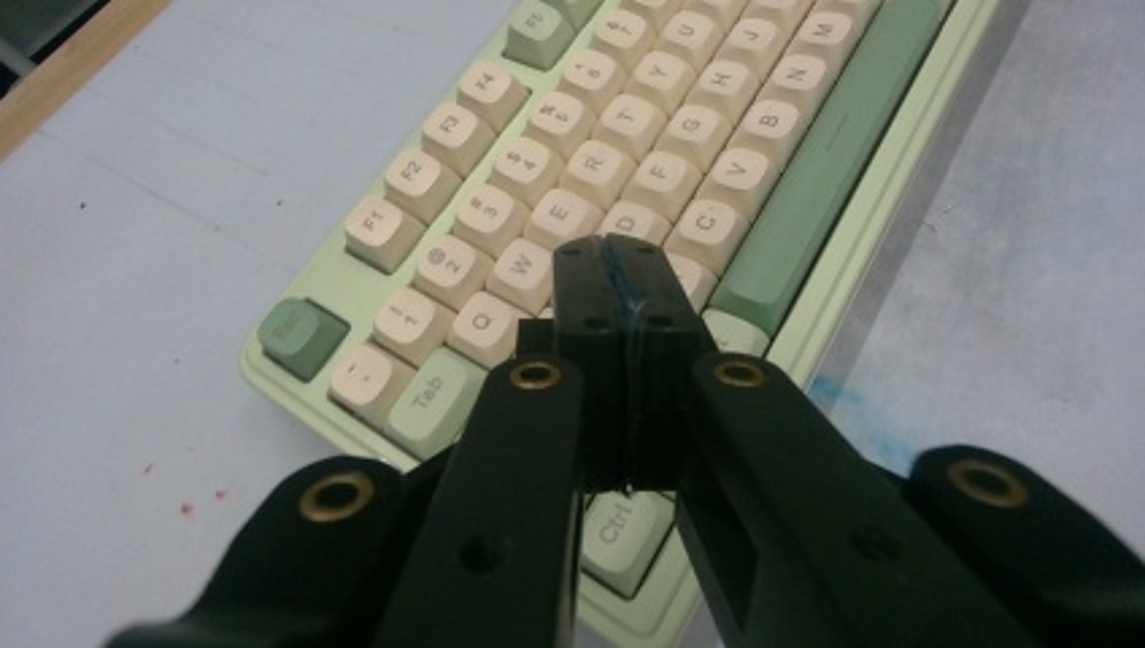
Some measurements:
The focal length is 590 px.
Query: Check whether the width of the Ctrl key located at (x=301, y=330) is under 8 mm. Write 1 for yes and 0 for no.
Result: 0
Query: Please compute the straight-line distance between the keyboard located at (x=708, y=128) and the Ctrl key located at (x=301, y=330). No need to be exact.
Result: 126 mm
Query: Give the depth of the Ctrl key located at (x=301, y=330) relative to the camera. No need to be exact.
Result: 158 mm
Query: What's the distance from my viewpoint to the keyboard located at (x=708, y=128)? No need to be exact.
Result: 166 mm
